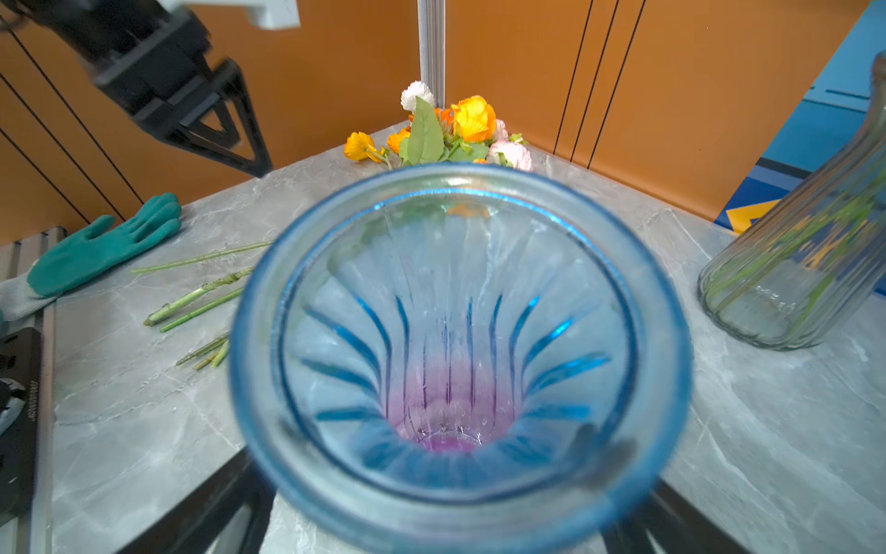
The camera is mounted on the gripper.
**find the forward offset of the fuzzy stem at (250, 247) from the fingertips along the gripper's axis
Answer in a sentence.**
Along the gripper's pointing direction, the fuzzy stem at (250, 247) lies ahead of the fingertips by 13.0 inches.

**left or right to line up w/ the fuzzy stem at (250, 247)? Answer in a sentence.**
Aligning the TCP with the fuzzy stem at (250, 247) requires a shift to the left.

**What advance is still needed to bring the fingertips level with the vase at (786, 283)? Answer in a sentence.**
The axial distance from the jaws to the vase at (786, 283) is 7.1 inches.

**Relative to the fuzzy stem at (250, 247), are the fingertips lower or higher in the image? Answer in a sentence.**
The fingertips are lower in the image.

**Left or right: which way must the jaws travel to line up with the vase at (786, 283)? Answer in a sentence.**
Relative to my fingers, the vase at (786, 283) is on my right.

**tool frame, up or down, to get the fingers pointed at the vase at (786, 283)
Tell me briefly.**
It's down in the gripper's frame.

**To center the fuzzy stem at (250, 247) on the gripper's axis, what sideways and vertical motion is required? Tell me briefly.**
It's 10.0 inches left and 3.0 inches down.

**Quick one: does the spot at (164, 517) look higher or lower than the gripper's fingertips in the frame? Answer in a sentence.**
In the frame, the spot at (164, 517) appears lower than the gripper's fingertips.

